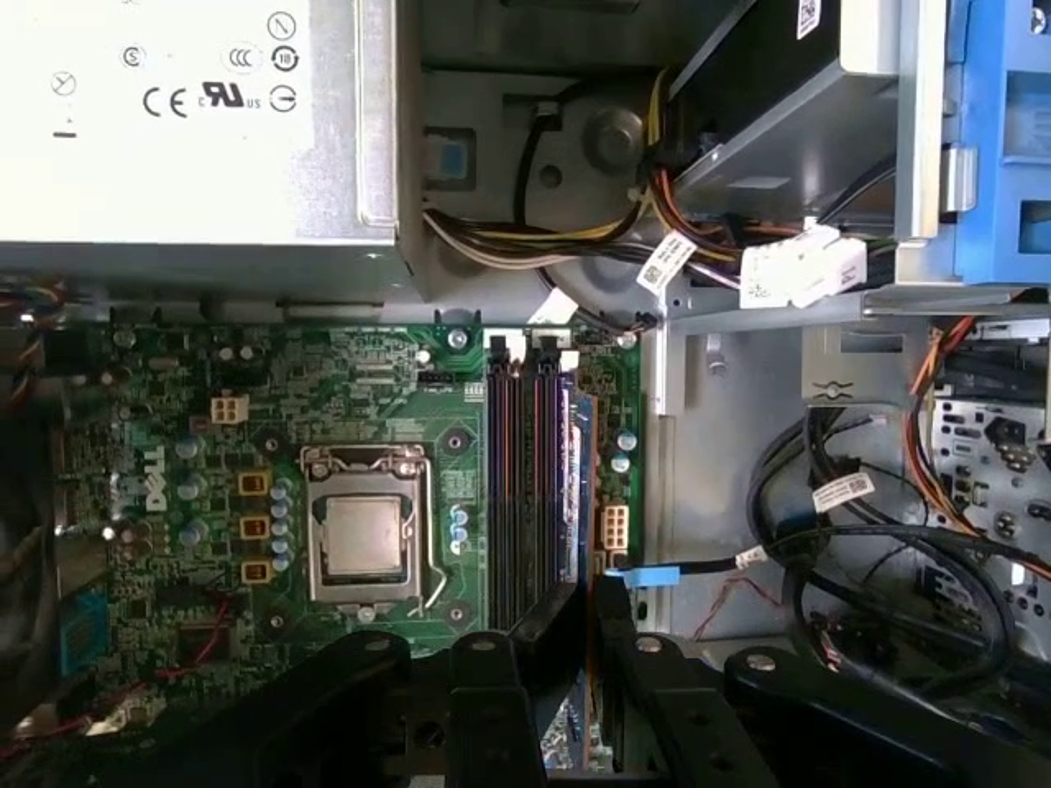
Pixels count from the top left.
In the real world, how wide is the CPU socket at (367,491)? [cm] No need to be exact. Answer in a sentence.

The CPU socket at (367,491) is roughly 5 centimetres across.

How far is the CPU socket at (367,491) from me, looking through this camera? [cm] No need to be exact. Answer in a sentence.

The range from the camera to the CPU socket at (367,491) is 27 centimetres.

